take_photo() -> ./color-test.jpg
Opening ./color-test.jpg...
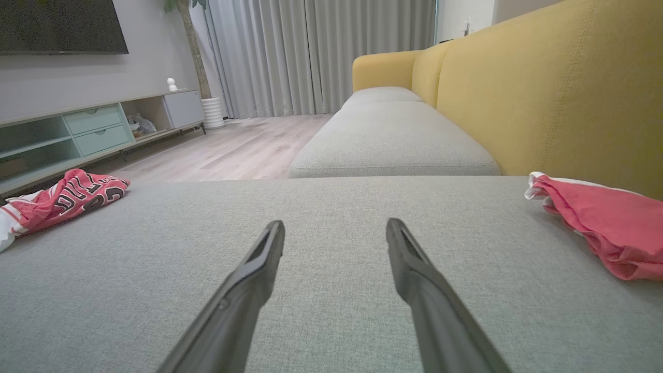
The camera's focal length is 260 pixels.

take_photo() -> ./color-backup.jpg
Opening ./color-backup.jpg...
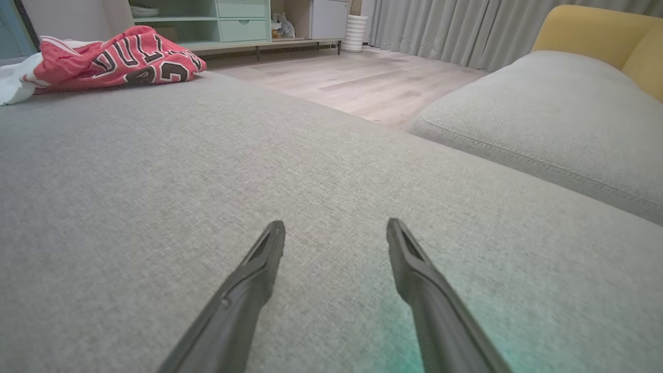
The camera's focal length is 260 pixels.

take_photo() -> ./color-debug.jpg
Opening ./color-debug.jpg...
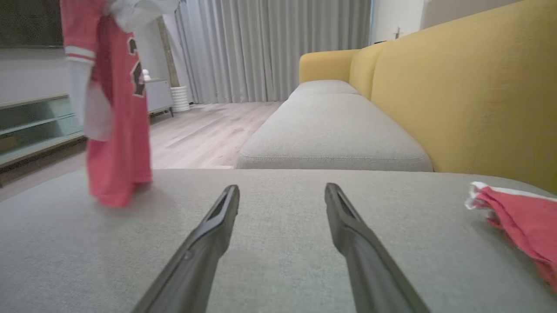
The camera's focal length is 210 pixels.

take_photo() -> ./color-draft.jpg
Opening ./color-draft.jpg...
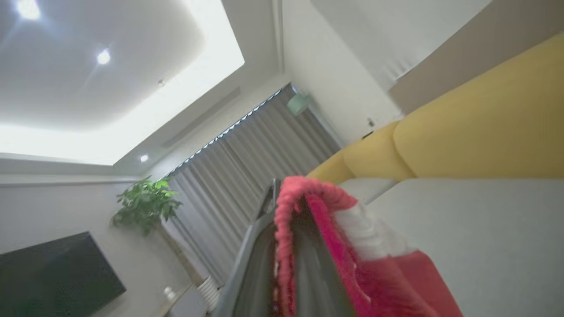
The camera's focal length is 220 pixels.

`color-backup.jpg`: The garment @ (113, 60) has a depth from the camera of 11.5 inches.
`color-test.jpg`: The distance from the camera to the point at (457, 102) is 42.0 inches.
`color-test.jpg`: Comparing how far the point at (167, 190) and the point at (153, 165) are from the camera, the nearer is the point at (167, 190).
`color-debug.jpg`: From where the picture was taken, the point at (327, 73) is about 100.5 inches away.
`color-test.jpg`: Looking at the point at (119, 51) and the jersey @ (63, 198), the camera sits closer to the jersey @ (63, 198).
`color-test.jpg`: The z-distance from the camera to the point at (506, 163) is 24.7 inches.
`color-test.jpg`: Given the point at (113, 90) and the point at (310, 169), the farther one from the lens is the point at (113, 90).
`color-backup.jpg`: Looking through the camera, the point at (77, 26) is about 56.1 inches away.
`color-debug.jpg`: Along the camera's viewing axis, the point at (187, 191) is 14.3 inches out.
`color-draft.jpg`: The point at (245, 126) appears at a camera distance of 142.6 inches.
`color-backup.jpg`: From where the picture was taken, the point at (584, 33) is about 67.1 inches away.
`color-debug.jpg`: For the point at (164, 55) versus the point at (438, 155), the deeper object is the point at (164, 55).
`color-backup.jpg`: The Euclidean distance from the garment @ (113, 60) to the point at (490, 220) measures 16.7 inches.
